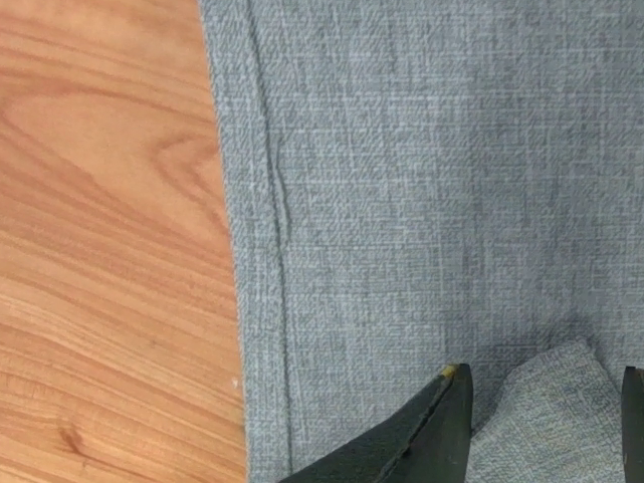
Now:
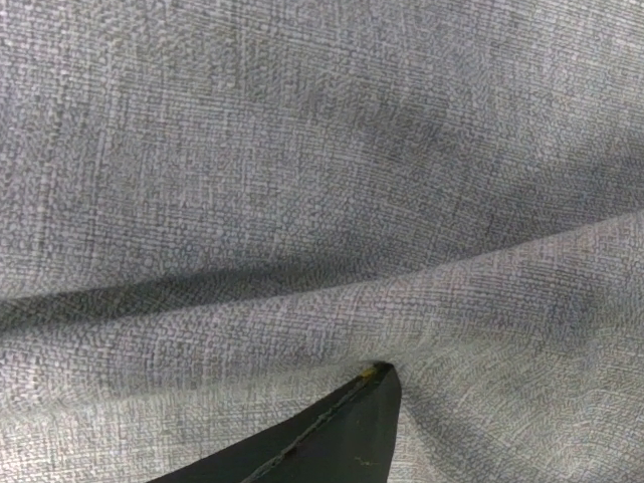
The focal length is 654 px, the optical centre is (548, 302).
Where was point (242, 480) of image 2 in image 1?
on the gripper
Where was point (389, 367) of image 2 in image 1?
on the gripper
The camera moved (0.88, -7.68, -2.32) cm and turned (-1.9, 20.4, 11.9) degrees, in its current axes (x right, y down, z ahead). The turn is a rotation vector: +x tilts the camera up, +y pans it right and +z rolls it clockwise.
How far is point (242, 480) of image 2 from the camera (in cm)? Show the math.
Same point in image 1: it moves with the camera, so can't triangulate
Estimated depth ≈ 8.2 cm
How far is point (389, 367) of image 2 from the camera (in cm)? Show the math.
Same point in image 1: it moves with the camera, so can't triangulate
Estimated depth ≈ 14.3 cm
